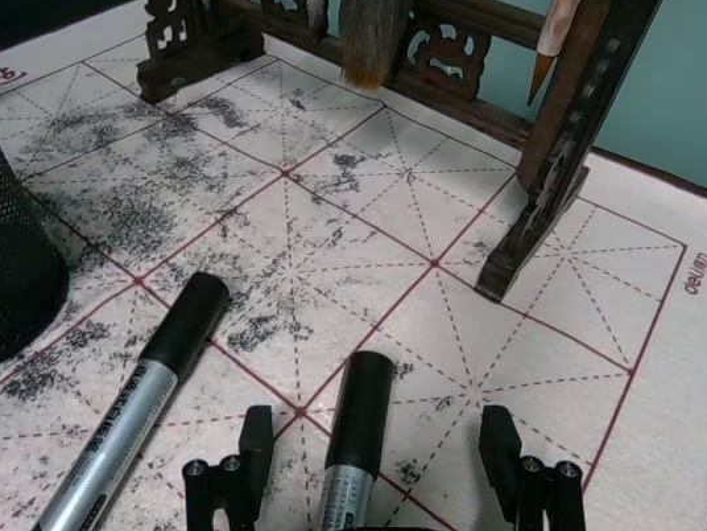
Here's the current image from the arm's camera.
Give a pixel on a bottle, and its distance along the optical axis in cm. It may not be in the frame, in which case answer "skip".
skip
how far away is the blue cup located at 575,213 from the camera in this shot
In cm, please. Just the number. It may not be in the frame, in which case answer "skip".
skip
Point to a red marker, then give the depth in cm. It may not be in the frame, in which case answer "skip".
skip
